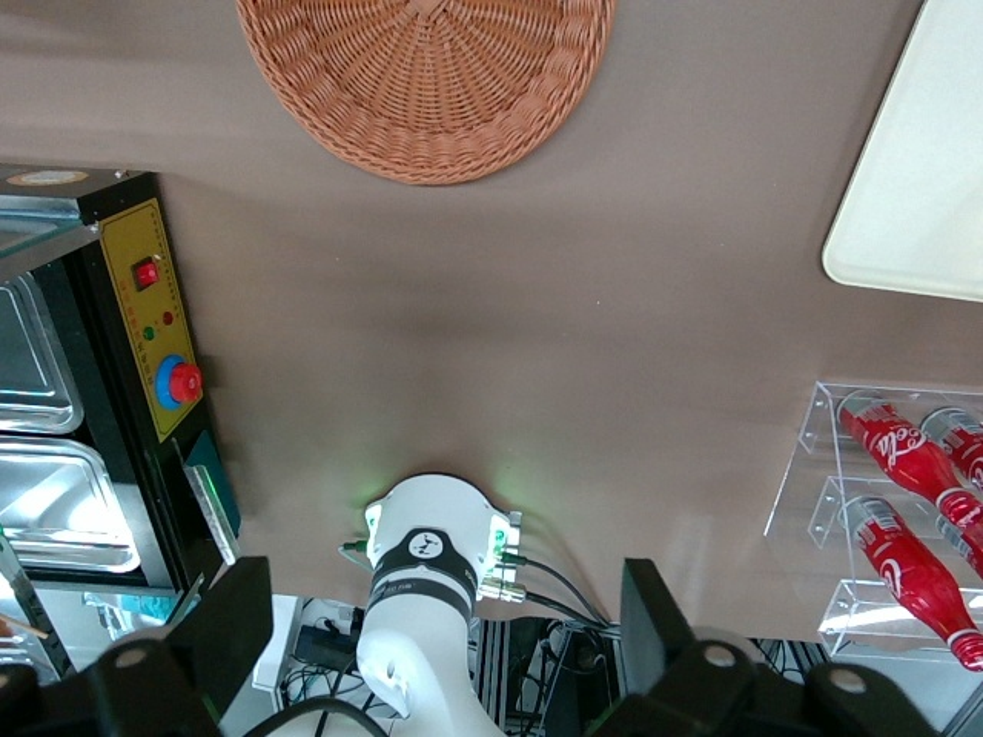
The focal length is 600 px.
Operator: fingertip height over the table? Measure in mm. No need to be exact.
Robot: The tips are 472 millimetres up.
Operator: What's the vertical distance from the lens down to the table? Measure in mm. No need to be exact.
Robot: It's 586 millimetres up.
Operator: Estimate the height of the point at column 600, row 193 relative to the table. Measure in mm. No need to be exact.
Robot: It's 0 millimetres up.
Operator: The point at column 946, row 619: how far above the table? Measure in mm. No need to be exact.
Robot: Its height is 223 millimetres.
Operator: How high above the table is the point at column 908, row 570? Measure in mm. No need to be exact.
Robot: Its height is 177 millimetres.
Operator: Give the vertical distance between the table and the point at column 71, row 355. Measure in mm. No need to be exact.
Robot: It's 130 millimetres up.
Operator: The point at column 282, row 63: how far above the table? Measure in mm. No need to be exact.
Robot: It's 46 millimetres up.
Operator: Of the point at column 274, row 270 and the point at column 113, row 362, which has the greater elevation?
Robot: The point at column 113, row 362 is higher.
